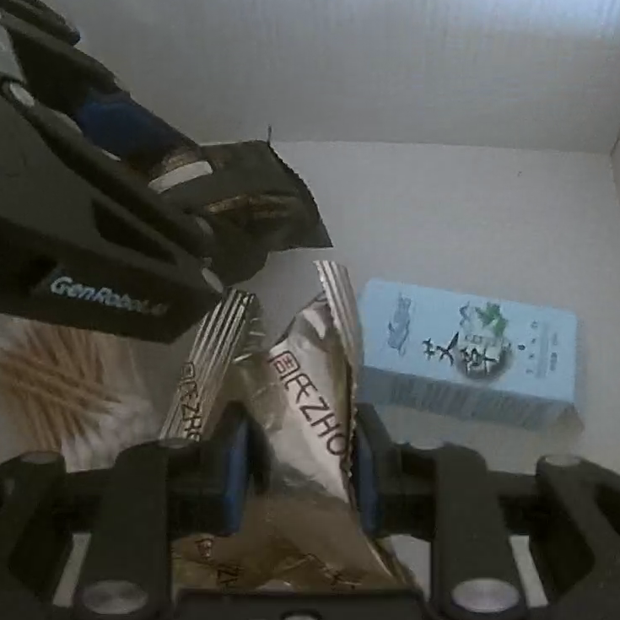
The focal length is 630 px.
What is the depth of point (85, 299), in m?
0.102
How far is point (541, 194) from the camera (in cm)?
23.8
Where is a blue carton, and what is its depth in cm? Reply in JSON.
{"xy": [468, 357], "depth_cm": 17.3}
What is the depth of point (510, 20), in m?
0.196
